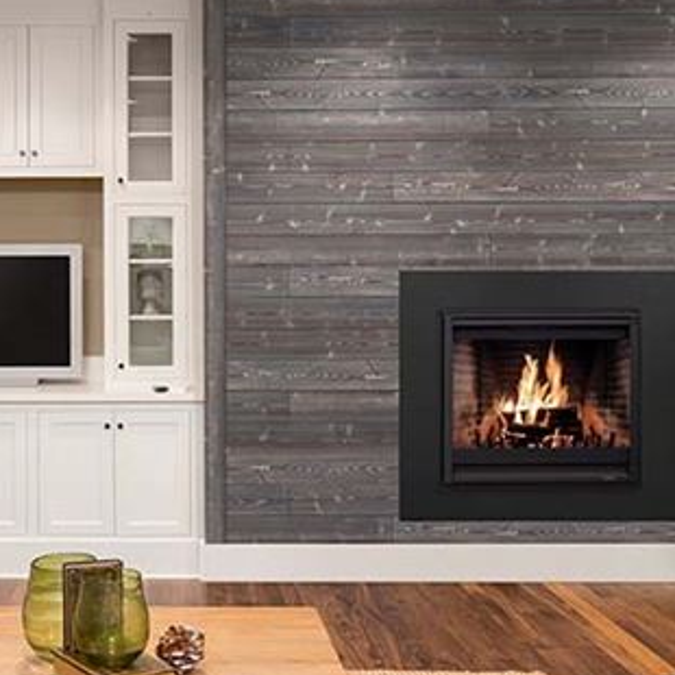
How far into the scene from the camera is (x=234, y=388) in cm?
566

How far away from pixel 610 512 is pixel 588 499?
4.5 inches

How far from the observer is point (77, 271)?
6.10m

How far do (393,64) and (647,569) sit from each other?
2500 millimetres

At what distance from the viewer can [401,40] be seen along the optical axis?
221 inches

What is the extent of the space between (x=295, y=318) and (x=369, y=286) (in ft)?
1.17

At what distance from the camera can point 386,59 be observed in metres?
5.61

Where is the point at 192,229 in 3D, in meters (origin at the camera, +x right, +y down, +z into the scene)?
(-0.65, -0.49, 5.86)

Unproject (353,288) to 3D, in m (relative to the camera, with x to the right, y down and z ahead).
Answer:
(0.07, -0.22, 5.64)

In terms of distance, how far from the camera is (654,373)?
5603 mm

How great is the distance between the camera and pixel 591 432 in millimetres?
5739

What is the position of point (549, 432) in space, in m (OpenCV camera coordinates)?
(0.96, 0.43, 5.76)

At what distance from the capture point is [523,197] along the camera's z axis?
5600mm

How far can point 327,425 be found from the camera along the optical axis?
5.66 meters

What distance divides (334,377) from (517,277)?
92 cm

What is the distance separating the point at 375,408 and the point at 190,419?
0.84 m

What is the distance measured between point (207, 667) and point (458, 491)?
9.36 ft

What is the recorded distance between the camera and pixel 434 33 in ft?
18.4
